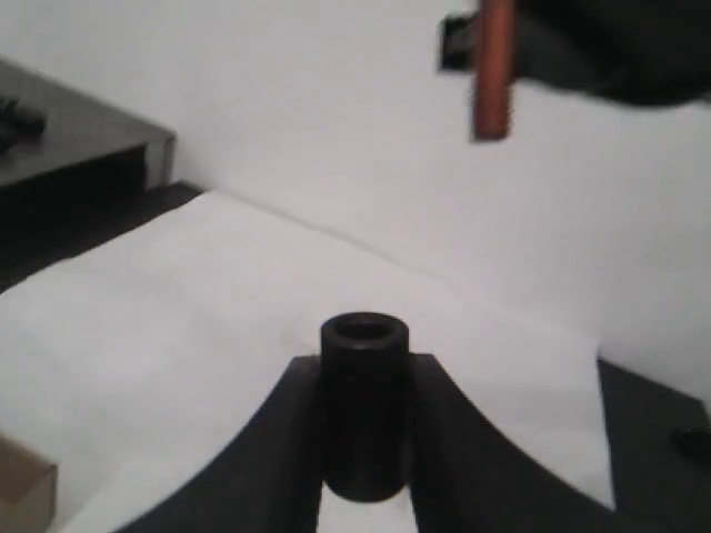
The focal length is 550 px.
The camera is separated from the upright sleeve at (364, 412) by 10.3 centimetres.
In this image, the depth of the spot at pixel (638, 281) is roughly 66.2 centimetres.
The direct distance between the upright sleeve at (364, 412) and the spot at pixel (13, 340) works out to 48.0 centimetres.
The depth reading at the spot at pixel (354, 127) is 71.2 centimetres.
